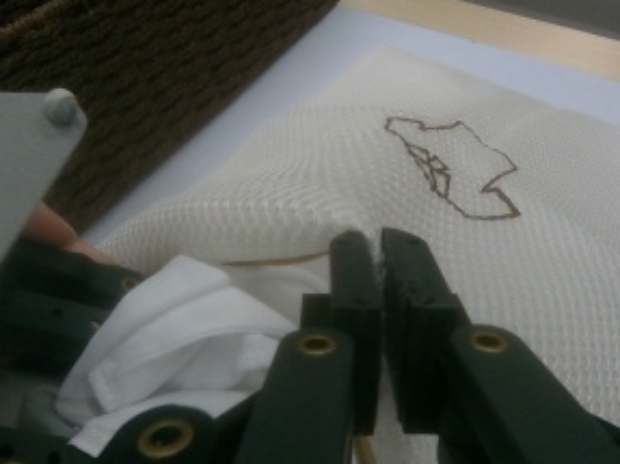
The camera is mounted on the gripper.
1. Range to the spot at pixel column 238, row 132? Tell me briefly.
Depth: 347 millimeters.
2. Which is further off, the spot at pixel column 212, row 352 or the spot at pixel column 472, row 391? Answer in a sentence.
The spot at pixel column 212, row 352 sits farther back.
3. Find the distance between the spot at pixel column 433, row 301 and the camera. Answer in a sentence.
I'd estimate 79 millimeters.
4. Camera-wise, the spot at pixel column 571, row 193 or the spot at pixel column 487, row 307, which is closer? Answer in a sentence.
It's the spot at pixel column 487, row 307.
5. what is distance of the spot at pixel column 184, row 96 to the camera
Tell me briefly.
Around 321 millimeters.
